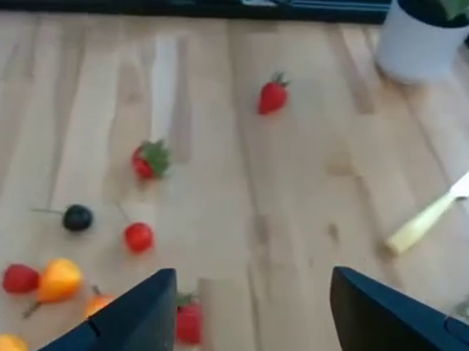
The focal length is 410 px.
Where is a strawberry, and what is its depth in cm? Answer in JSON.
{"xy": [272, 101], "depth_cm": 45.0}
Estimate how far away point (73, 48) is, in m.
0.510
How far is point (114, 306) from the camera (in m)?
0.081
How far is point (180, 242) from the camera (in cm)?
35.6
